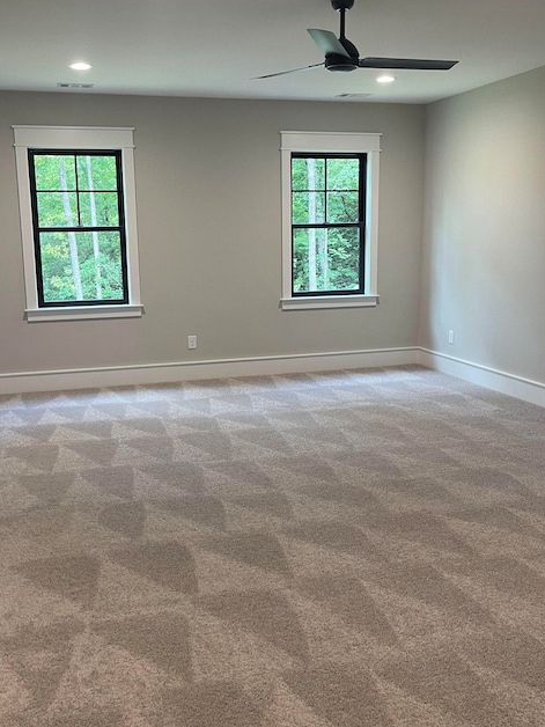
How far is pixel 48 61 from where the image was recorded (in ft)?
16.0

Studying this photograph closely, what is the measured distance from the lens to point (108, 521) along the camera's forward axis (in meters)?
3.52

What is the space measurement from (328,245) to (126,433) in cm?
320

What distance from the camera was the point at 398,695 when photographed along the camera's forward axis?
217cm

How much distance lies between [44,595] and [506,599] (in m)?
1.85

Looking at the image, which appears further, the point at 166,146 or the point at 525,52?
the point at 166,146

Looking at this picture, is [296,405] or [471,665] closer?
[471,665]

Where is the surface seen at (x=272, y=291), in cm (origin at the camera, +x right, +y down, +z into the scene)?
(0, -73, 698)

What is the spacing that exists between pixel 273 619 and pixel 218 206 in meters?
4.81

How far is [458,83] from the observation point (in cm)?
600

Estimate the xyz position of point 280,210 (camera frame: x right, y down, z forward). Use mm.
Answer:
(79, -1521, 6864)

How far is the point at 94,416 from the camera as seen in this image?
5568 mm

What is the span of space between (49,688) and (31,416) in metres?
3.67

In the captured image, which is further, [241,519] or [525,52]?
[525,52]

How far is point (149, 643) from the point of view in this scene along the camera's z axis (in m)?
2.46

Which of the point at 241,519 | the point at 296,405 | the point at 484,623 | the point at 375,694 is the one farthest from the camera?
the point at 296,405

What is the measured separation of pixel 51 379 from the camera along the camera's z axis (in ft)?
21.3

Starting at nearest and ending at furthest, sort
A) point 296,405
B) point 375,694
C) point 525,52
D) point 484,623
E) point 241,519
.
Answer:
point 375,694 < point 484,623 < point 241,519 < point 525,52 < point 296,405

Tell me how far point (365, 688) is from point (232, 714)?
1.43ft

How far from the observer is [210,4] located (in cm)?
369

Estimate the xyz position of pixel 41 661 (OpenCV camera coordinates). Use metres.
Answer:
(-0.80, 1.02, 2.35)

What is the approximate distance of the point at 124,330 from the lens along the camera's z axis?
6.63 m

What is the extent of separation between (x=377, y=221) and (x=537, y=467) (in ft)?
11.8
